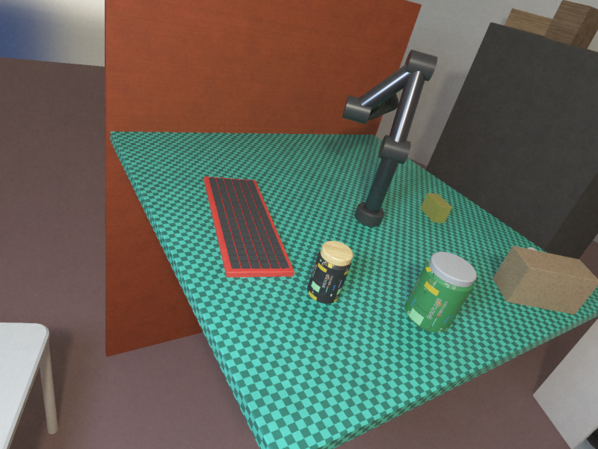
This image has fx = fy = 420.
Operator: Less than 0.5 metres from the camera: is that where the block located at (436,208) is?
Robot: no
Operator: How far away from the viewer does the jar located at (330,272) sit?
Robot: approximately 0.725 metres
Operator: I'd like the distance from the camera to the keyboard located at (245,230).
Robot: approximately 0.876 metres
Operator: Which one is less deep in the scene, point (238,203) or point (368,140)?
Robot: point (238,203)
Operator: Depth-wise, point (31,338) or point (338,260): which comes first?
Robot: point (338,260)
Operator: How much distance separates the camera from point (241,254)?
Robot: approximately 0.805 metres
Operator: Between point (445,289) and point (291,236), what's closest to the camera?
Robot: point (445,289)
